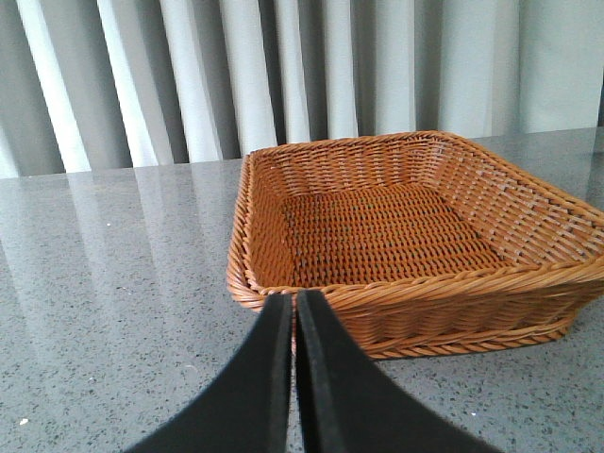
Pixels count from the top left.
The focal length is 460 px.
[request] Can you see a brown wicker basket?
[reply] yes
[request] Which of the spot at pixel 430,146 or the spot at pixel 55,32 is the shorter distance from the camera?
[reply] the spot at pixel 430,146
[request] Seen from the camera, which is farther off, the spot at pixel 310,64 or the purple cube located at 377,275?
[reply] I'd need a view that shows the purple cube, and this one doesn't.
